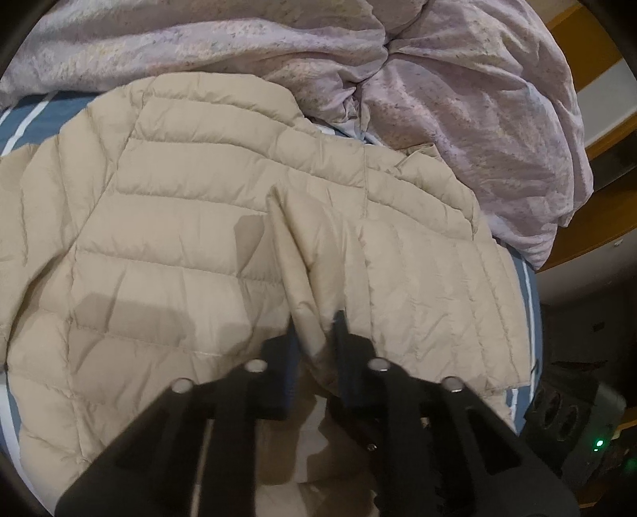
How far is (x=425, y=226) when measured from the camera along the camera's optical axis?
22.7cm

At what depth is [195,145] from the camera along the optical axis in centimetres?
14.0

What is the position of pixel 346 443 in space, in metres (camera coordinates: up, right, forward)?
(-0.113, 0.018, 0.118)

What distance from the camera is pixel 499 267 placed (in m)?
0.233

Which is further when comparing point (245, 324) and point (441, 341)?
point (441, 341)

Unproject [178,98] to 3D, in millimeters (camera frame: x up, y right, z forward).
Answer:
(126, -109, 137)

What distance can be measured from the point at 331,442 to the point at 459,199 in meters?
0.286

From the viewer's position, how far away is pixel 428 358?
15.7 cm

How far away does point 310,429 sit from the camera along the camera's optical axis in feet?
0.380

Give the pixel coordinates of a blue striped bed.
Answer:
[24, 123]

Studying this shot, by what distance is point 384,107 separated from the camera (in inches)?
8.84

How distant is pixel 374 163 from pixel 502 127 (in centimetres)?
17.9

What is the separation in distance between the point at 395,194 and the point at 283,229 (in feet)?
0.460

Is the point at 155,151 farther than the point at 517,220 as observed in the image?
No

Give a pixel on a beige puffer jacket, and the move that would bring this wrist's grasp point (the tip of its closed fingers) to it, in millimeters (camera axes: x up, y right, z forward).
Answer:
(167, 238), offset (47, -87, -8)

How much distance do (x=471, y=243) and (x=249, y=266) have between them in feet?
0.781

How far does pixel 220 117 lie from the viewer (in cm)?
14.8

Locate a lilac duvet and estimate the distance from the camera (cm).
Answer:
(457, 92), 19.2 cm

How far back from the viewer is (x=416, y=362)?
0.151 metres

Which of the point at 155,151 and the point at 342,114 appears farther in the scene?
the point at 342,114
